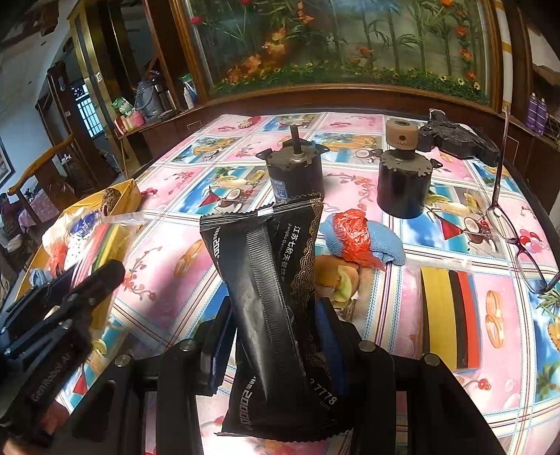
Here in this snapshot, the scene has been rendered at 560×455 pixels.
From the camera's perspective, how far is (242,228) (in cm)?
11.1

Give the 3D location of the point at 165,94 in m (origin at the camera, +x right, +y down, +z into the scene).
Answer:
(-0.878, -1.059, 1.386)

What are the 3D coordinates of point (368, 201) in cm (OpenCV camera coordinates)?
(10.1, -3.1, 24.6)

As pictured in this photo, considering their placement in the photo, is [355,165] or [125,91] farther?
[125,91]

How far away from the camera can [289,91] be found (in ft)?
3.655

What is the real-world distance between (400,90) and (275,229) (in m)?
1.198

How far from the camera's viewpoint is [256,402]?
6.8 centimetres

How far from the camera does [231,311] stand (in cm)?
9.9

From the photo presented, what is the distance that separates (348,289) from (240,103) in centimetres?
141.5

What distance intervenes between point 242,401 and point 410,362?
0.069 m

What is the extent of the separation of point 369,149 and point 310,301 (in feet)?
1.022

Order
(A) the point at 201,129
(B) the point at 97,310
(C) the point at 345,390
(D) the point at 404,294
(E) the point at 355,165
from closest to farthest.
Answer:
(C) the point at 345,390, (B) the point at 97,310, (D) the point at 404,294, (E) the point at 355,165, (A) the point at 201,129

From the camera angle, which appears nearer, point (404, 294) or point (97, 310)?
point (97, 310)

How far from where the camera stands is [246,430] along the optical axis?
5.7 centimetres

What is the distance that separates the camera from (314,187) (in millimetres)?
236

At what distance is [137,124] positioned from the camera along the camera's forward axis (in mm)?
1540

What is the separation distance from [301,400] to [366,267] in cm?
13.4

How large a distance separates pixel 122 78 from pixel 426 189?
2.546 meters

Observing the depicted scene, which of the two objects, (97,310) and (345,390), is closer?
(345,390)

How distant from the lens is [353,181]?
0.919ft

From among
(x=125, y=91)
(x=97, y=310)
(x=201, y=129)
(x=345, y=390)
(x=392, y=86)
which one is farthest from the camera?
(x=125, y=91)

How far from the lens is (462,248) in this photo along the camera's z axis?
0.562 ft

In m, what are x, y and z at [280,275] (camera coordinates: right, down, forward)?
(0.000, 0.021, 0.098)
